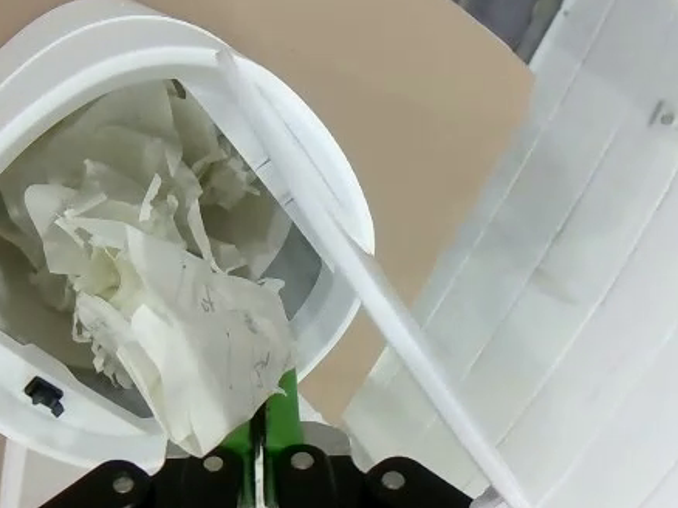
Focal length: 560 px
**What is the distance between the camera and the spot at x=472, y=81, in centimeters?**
35.2 cm

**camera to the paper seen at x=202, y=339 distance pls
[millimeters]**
117 mm

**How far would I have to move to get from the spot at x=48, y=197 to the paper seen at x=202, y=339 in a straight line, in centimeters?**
8.4 cm

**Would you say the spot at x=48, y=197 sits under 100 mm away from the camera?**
no

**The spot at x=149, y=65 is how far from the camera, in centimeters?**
11.7 cm

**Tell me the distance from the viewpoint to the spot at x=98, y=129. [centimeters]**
17.5 cm

